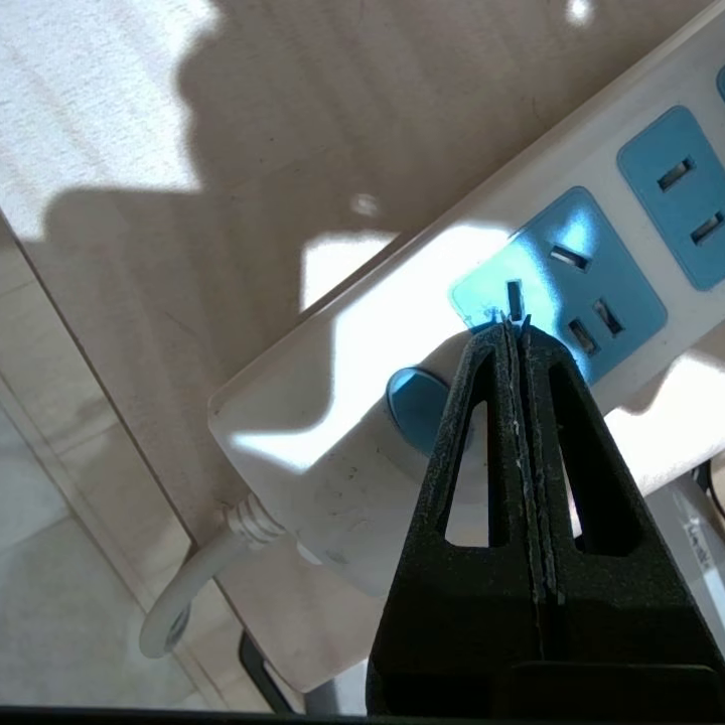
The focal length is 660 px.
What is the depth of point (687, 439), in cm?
19.2
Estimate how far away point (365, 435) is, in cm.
13.9
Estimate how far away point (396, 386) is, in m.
0.135
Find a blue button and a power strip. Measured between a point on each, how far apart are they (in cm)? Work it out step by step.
Blue button: pixel (412, 403), depth ≈ 13.5 cm
Power strip: pixel (375, 332), depth ≈ 13.5 cm
Difference in the image plane ≈ 1.6 cm
Depth difference = 13.5 - 13.5 = 0.0 cm
Total distance = √(difference in the image plane² + depth difference²) = √(1.6² + 0.0²) = 1.6 cm
